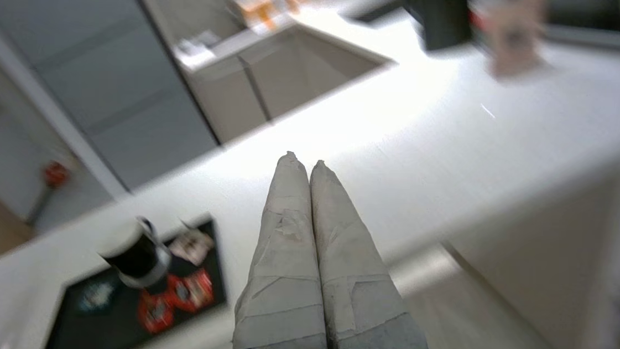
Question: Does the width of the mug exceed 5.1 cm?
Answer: yes

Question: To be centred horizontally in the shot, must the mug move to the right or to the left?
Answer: right

